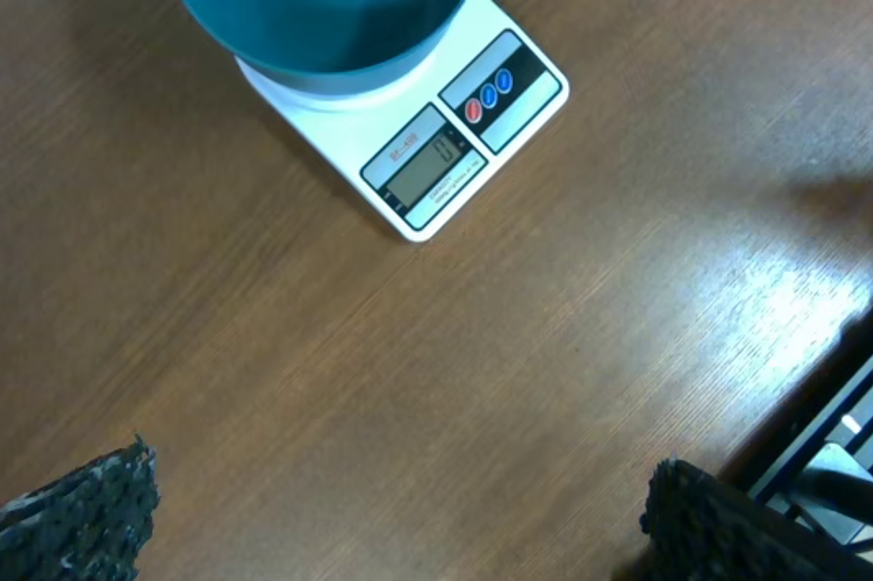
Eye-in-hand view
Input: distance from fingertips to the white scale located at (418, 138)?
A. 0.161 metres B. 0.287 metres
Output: B. 0.287 metres
